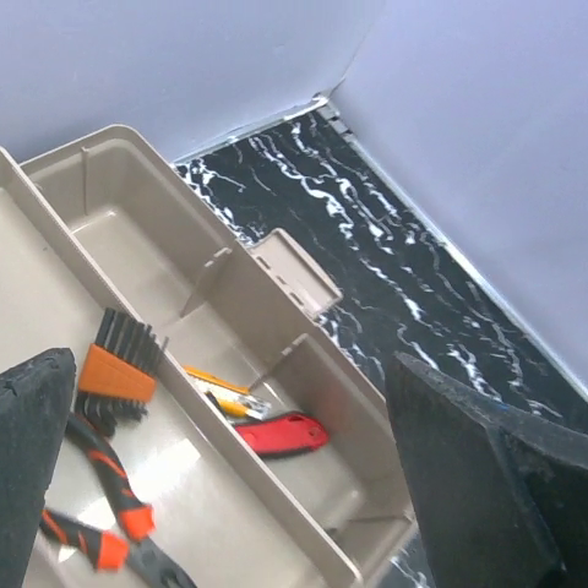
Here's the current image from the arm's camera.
What's the horizontal offset of the red utility knife seen at column 283, row 433 from the tool tip in this view?
Close to 47 mm to the right.
Tell me how far into the scene the red utility knife seen at column 283, row 433 sits, measured from the camera.
Depth: 489 mm.
